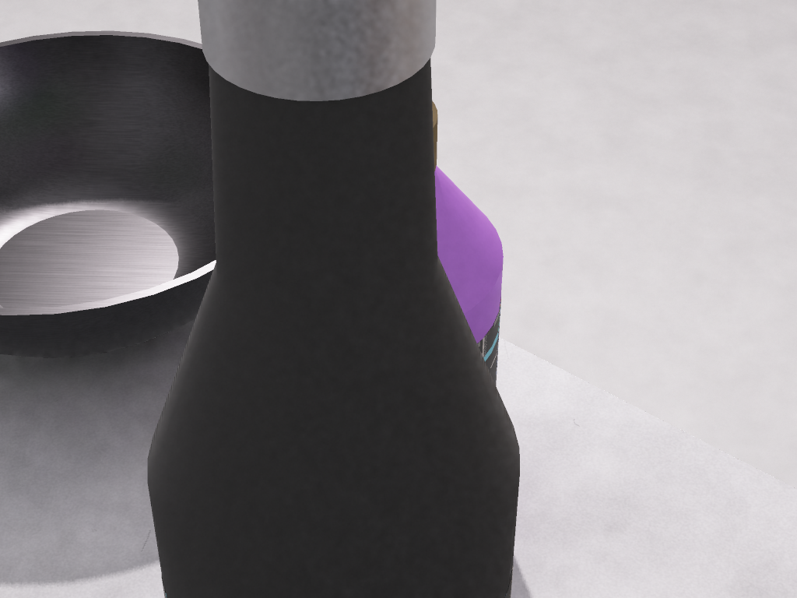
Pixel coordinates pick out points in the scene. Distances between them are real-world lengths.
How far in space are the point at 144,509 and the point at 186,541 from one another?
196 mm

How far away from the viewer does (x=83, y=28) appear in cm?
184.4

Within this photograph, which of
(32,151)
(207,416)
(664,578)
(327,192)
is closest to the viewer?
(327,192)

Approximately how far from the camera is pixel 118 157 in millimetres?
525

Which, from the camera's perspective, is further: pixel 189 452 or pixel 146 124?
pixel 146 124

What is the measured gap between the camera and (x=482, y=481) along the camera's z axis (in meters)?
0.223

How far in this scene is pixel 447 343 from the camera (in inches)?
8.41

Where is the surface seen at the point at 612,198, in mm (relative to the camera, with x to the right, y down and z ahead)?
(227, -107, 1571)

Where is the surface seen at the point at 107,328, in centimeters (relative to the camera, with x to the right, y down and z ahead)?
(-8.2, 0.8, 41.5)

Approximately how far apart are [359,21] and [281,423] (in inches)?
2.42

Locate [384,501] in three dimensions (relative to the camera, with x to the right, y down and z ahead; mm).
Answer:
(-2, 29, 212)

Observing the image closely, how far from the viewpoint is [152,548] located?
40.3 centimetres

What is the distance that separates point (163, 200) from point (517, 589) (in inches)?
7.96

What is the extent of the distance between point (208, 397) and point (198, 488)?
15 millimetres

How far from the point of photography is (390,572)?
0.216 metres

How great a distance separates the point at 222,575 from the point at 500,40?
5.414 feet

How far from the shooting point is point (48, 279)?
1.594 feet

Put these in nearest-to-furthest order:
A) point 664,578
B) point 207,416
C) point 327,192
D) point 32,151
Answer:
1. point 327,192
2. point 207,416
3. point 664,578
4. point 32,151

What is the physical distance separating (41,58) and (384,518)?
351 mm

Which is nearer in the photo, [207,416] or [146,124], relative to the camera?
[207,416]

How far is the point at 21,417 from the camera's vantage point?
0.442 metres

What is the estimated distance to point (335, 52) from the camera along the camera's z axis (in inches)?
6.89

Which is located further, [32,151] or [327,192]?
[32,151]
